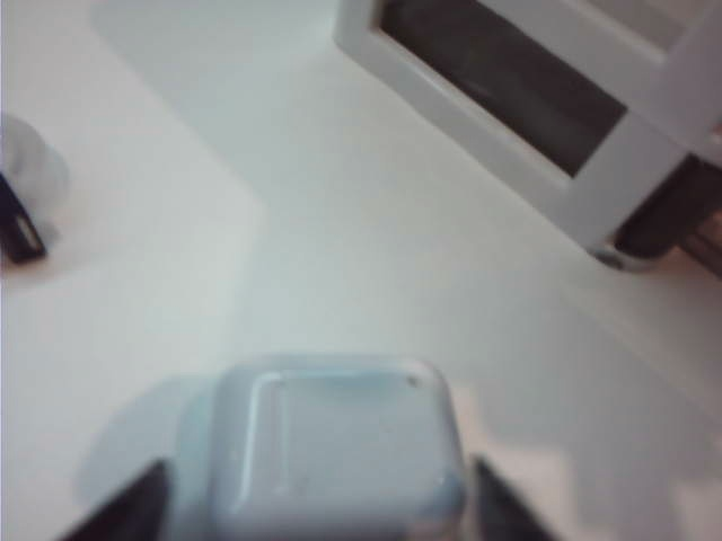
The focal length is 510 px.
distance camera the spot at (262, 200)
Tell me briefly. About 16.3 cm from the camera.
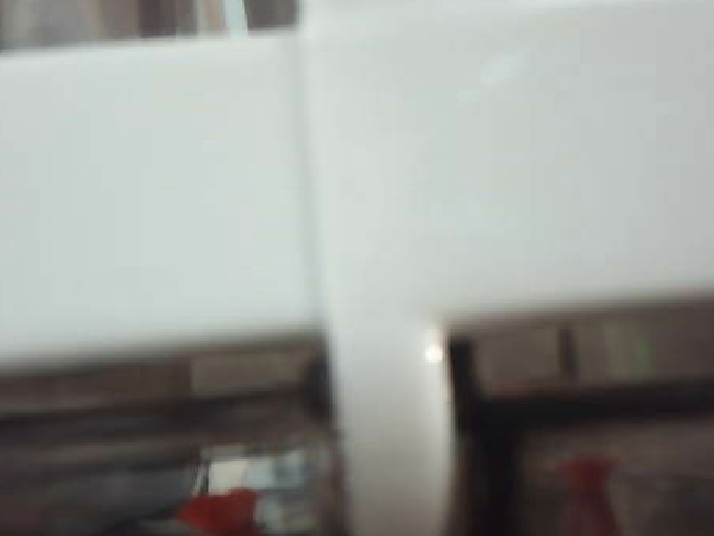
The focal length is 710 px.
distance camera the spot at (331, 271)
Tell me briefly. About 6.9 cm from the camera.
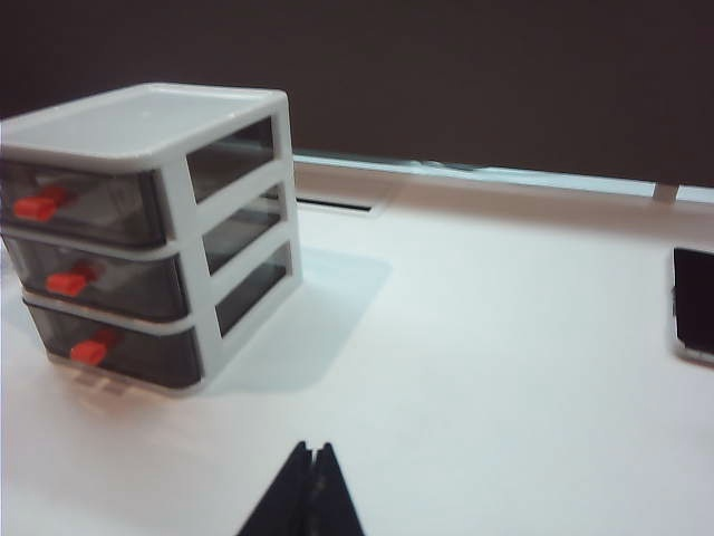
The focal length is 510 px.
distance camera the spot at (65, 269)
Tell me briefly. About 30.2 cm from the camera.
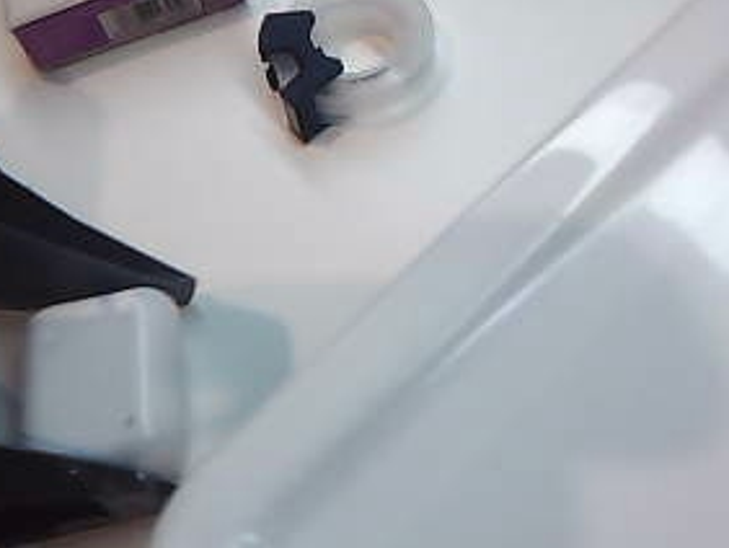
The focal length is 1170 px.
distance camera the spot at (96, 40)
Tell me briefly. About 36.9 cm from the camera.
